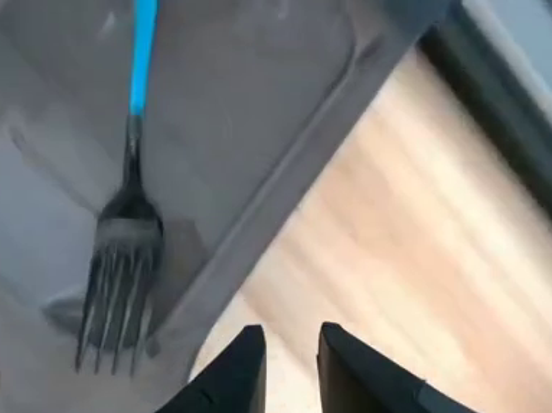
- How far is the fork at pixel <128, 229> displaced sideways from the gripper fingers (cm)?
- left 5.9cm
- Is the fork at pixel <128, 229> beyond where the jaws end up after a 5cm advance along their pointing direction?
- yep
